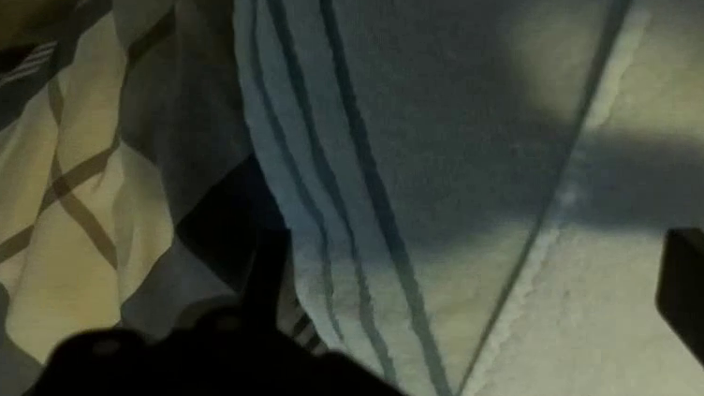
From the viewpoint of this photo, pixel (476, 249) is 22.9 cm away.
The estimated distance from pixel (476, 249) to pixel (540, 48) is 7.0 cm.
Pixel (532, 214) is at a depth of 21.9 cm.
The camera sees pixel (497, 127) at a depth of 20.9 cm.
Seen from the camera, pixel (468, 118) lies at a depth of 21.0 cm.
